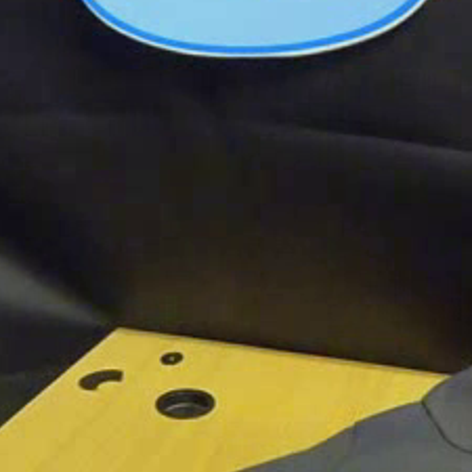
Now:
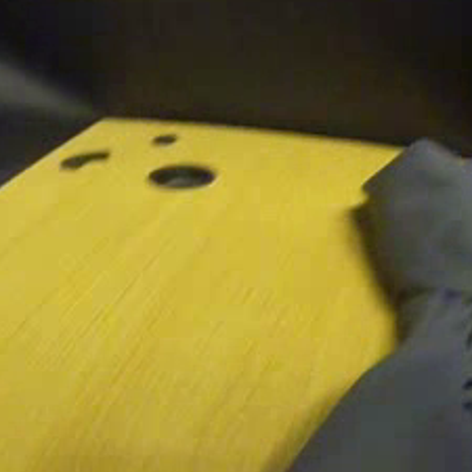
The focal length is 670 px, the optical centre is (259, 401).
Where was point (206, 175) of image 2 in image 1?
[207, 401]
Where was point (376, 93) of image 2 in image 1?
[357, 317]
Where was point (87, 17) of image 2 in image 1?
[101, 239]
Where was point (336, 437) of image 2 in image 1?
out of view
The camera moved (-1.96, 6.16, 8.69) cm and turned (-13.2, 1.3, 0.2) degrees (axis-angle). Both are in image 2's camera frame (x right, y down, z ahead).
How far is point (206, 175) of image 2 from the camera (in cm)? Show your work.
Same point in image 1: (207, 401)
Lens distortion: too large to triangulate
Estimated depth ~ 51.6 cm
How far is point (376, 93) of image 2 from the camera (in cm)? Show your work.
Same point in image 1: (357, 317)
Lens distortion: too large to triangulate
Estimated depth ~ 51.1 cm
